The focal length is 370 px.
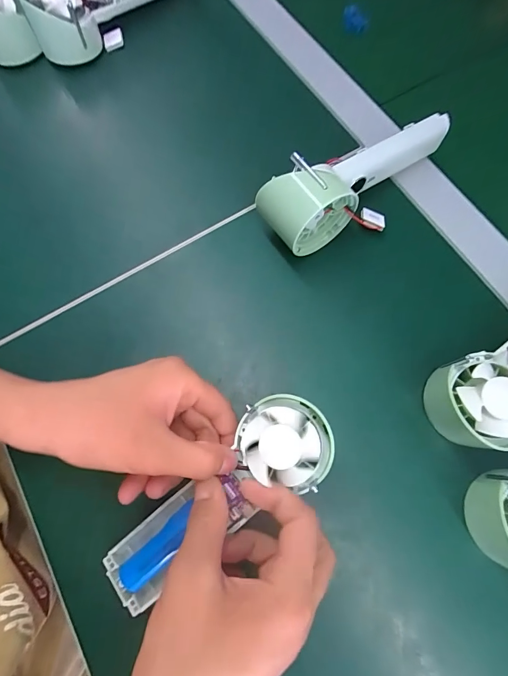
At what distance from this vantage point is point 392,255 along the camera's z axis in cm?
30.6

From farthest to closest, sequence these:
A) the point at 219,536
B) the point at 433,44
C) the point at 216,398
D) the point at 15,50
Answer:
the point at 433,44 > the point at 15,50 > the point at 216,398 > the point at 219,536

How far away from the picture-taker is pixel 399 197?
31.3 centimetres

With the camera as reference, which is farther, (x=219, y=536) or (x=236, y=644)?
(x=219, y=536)

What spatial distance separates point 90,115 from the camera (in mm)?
452

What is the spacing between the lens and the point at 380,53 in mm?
649

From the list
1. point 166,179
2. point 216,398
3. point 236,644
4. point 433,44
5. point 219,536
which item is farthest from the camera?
point 433,44

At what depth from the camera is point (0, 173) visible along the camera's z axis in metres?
0.495

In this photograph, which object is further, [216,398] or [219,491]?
[216,398]

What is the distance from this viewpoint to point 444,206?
1.064 ft

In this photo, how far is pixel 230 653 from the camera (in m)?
0.159

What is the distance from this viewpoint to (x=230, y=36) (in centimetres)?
40.6

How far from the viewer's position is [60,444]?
203mm

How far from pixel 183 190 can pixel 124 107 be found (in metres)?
0.129

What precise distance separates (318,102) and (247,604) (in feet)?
1.342

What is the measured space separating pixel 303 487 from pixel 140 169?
0.495 m

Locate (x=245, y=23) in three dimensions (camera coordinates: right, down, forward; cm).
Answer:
(-0.9, -33.3, 38.6)

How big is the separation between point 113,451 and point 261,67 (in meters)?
0.405

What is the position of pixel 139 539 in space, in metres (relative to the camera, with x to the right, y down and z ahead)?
(-0.078, 0.137, 0.248)

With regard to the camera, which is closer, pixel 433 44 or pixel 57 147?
pixel 57 147

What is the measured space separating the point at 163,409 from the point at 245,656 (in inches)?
4.87

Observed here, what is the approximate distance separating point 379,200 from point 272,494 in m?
0.256

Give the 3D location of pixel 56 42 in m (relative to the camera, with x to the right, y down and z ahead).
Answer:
(-0.205, -0.308, 0.379)
